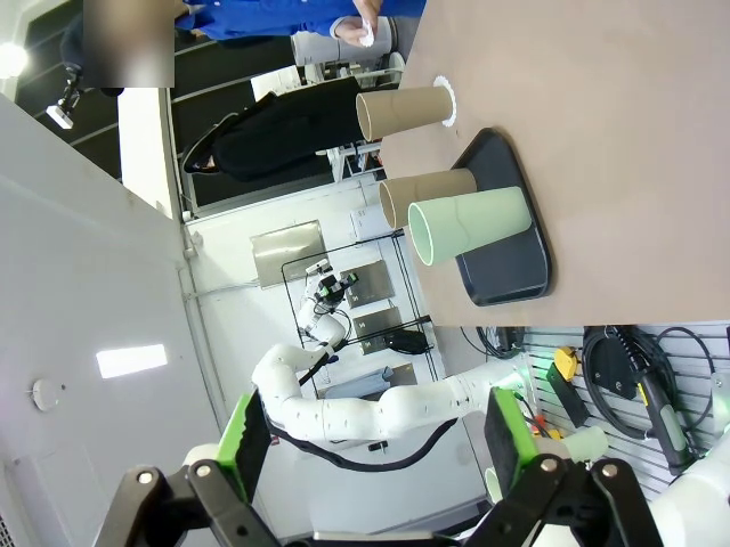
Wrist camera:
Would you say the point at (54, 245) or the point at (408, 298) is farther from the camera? the point at (408, 298)
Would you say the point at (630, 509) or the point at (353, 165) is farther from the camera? the point at (353, 165)
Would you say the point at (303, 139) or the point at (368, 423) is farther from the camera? the point at (303, 139)
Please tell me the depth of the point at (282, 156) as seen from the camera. 8.2 feet
